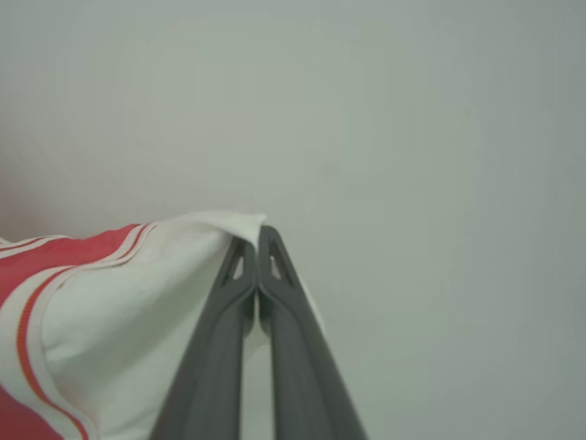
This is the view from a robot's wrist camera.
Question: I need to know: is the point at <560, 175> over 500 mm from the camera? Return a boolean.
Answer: false

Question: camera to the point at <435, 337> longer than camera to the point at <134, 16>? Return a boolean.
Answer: true

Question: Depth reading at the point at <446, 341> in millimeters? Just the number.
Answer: 333

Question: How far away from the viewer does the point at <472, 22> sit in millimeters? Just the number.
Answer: 236

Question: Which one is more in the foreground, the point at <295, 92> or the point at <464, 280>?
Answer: point at <295, 92>

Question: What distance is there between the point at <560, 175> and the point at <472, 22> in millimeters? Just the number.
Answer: 140

